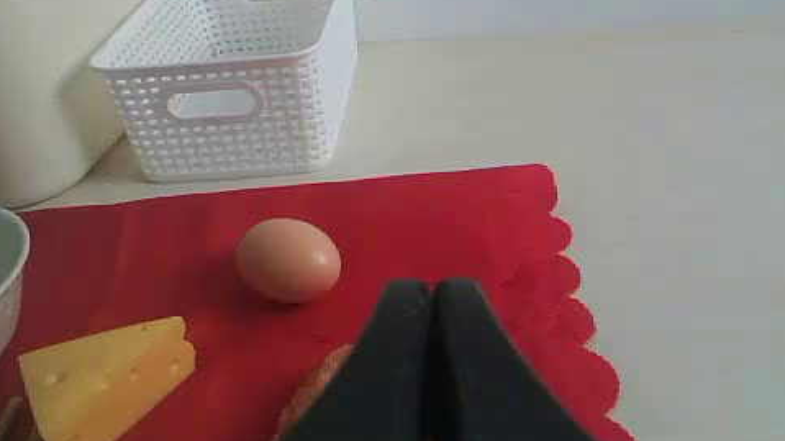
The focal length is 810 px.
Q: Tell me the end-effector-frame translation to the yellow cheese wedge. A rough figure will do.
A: 14 cm to the left; 15 cm down; 18 cm forward
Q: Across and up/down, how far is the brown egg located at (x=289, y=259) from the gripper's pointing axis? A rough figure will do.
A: 7 cm to the left; 13 cm down
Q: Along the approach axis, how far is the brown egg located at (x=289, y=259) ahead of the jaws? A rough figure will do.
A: 25 cm
